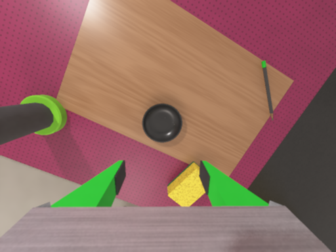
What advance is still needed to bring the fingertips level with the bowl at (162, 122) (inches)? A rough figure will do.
approximately 9 in

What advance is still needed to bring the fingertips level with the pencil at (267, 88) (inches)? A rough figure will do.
approximately 9 in

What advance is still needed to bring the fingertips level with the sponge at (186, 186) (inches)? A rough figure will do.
approximately 7 in

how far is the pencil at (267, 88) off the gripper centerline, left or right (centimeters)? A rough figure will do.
right 25 cm

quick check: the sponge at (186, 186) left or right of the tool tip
right

